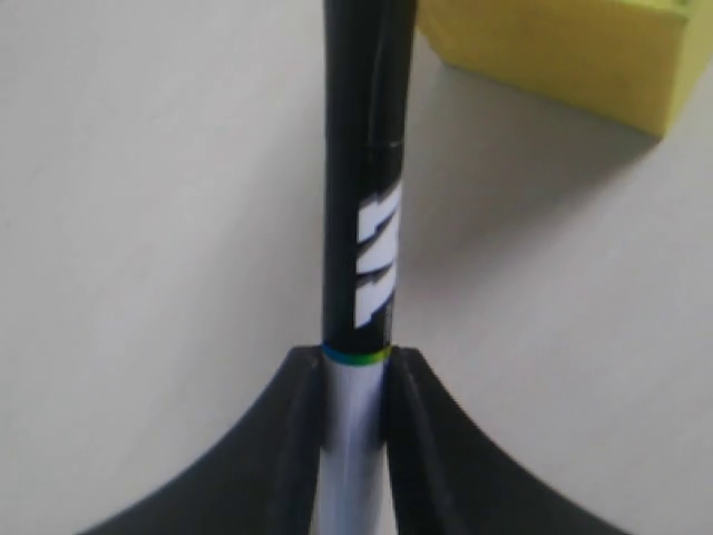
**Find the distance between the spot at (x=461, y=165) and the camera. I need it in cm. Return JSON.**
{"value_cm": 15}

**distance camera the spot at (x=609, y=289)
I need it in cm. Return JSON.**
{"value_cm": 13}

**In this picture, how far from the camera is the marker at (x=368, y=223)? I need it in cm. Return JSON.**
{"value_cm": 9}

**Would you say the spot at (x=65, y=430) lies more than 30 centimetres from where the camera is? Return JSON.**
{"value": false}

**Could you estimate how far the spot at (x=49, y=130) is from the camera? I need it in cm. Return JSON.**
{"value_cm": 22}

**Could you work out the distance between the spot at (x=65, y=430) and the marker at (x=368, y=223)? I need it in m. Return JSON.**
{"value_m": 0.17}

